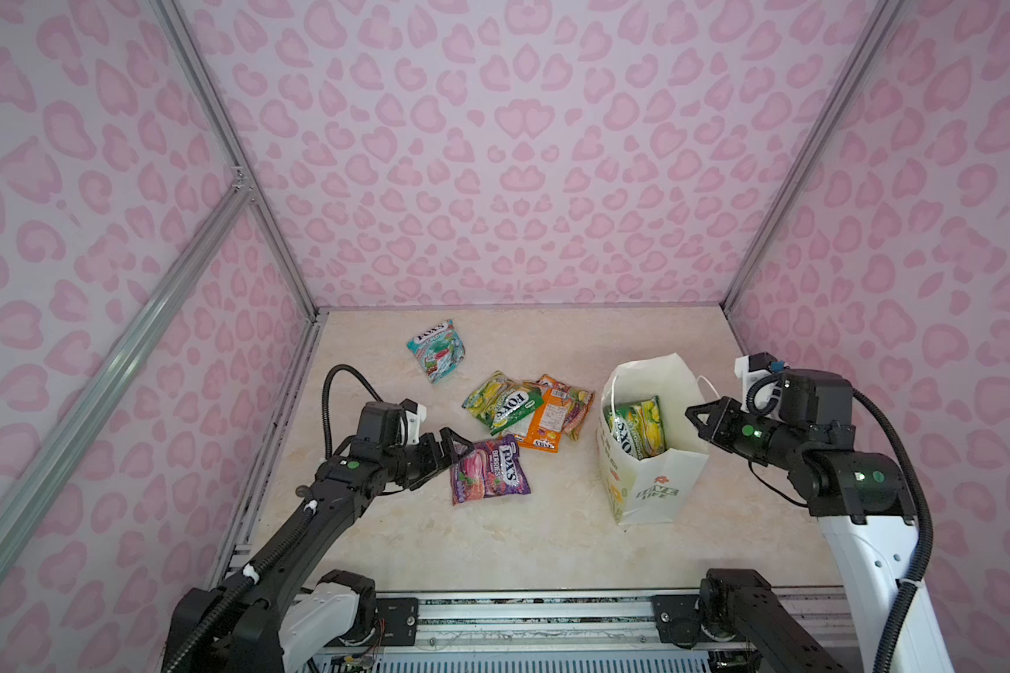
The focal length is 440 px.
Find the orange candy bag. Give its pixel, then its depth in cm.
(562, 410), 96.4 cm
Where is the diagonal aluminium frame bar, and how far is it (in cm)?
(151, 307), 68.1 cm
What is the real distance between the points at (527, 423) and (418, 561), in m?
0.346
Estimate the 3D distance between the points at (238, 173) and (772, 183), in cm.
116.6
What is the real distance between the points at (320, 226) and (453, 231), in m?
0.320
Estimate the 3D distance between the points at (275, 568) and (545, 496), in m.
0.555
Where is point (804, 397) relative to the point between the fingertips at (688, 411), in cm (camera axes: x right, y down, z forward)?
4.8, -4.6, -19.5
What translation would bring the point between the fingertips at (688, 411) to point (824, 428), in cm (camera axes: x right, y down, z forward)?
5.7, -1.3, -21.3
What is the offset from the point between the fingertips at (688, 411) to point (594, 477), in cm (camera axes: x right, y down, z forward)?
-10.3, 17.1, 21.5
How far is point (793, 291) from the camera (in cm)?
102.2
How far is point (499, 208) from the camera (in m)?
1.036
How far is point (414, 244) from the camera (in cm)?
110.4
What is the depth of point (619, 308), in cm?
124.8
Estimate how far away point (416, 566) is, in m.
0.810
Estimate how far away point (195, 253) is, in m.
0.769
